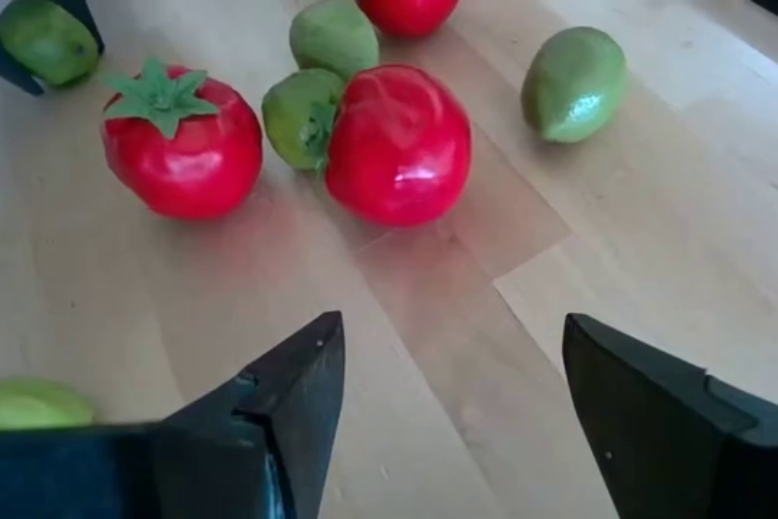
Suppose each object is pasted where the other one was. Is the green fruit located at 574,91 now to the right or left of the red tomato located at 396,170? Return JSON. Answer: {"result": "left"}
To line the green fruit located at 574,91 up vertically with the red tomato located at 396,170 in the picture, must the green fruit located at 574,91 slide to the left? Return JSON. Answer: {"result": "yes"}
